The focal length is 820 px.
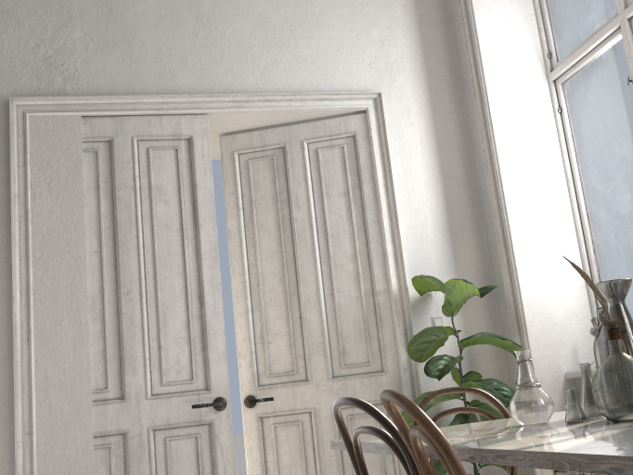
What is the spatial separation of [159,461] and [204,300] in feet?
3.16

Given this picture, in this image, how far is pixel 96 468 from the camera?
474cm

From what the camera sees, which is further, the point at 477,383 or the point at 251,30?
the point at 251,30

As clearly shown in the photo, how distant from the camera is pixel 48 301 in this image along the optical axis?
191 inches

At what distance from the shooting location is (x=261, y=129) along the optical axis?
224 inches

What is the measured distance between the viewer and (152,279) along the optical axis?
504 cm

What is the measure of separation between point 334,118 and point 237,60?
76 centimetres

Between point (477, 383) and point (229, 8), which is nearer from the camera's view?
point (477, 383)

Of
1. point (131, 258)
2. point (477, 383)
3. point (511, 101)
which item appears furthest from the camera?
point (511, 101)

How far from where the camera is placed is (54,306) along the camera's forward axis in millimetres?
4840

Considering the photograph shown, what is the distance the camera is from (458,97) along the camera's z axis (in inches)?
225

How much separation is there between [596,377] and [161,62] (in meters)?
3.95

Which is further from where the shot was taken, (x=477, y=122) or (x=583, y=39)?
(x=477, y=122)

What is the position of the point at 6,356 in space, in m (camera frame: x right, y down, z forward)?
(-1.75, 0.67, 4.73)

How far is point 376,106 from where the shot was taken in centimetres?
556

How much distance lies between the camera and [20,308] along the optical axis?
4790 mm

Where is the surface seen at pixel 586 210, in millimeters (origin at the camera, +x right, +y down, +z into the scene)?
(1725, -176, 5228)

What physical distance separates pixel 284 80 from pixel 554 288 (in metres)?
2.21

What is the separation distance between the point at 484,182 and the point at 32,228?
288 centimetres

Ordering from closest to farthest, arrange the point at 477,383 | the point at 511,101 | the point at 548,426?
the point at 548,426, the point at 477,383, the point at 511,101

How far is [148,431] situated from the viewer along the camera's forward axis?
15.8ft

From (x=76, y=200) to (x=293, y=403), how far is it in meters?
1.85

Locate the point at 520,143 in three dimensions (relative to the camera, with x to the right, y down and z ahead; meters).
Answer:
(1.33, -0.62, 5.33)
